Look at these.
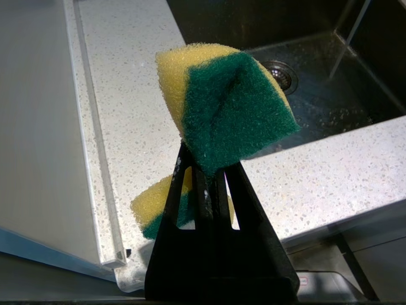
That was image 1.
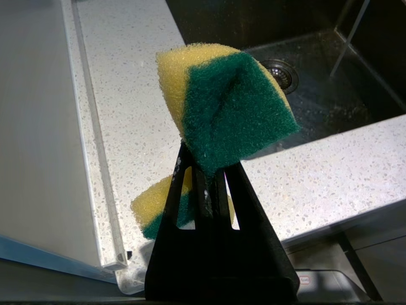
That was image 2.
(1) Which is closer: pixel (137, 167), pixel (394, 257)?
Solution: Pixel (137, 167) sits closer.
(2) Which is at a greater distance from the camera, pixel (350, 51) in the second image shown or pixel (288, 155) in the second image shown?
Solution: Pixel (350, 51) in the second image shown is farther.
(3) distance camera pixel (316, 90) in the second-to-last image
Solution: It's roughly 71.5 cm from the lens.
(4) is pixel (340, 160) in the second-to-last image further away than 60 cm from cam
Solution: No.
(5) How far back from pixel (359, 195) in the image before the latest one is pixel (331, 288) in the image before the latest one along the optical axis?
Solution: 58.9 cm behind.
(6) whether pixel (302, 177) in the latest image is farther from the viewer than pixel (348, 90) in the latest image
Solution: No.
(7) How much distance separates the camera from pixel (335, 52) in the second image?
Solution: I'd say 76.1 cm.
